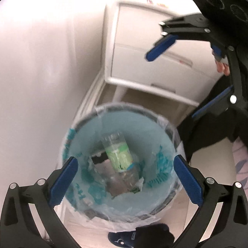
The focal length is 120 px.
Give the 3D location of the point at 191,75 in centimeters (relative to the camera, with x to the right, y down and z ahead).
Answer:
(20.6, -15.0, 29.4)

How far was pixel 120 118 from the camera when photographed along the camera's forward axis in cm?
28.1

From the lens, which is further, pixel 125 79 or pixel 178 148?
pixel 125 79

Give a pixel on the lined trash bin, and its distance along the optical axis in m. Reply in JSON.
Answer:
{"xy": [80, 132], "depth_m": 0.250}

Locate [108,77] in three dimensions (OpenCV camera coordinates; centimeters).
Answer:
(-5.2, -15.1, 36.0)

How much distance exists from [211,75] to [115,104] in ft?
1.030

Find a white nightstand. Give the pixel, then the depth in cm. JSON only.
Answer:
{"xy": [133, 65], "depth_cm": 31.5}

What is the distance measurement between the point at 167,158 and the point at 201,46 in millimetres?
310

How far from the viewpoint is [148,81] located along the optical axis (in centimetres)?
35.2

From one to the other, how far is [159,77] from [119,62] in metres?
0.129

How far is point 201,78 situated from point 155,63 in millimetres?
156

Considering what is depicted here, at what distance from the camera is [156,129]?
274mm

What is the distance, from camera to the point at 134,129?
30.6 centimetres

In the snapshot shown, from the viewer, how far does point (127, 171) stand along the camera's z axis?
32.2cm

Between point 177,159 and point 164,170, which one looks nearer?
point 177,159

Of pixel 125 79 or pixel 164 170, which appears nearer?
pixel 164 170

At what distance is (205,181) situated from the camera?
0.060 metres

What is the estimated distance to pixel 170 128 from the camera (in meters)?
0.248

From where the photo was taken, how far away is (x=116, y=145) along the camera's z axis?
12.25 inches
